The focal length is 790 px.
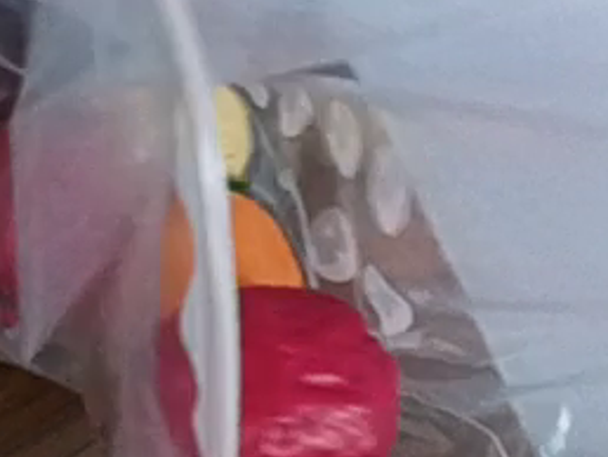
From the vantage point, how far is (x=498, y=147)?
0.552m

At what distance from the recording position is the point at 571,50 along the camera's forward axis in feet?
1.672

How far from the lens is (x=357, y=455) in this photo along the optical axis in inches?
8.09

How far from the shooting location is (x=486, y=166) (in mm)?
559

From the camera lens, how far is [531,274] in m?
0.566
